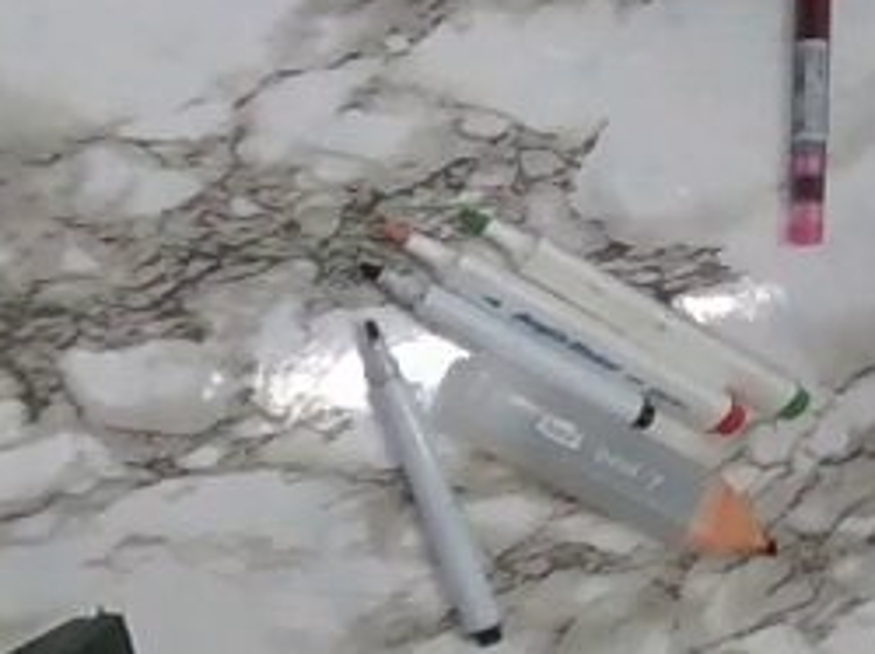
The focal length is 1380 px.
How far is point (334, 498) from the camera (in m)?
0.34
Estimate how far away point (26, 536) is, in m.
0.32
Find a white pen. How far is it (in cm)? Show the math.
Pixel: (456, 547)
Edge pixels: (364, 322), (491, 641)
Size in pixels = √((491 − 364)² + (641 − 322)²) = 343 px
True size ≈ 8.7 cm
Depth = focal length × true size ÷ size in pixels = 1380 × 8.7 ÷ 343 = 35.0 cm
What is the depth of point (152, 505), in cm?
32.6
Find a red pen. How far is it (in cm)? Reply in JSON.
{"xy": [799, 236], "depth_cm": 39.7}
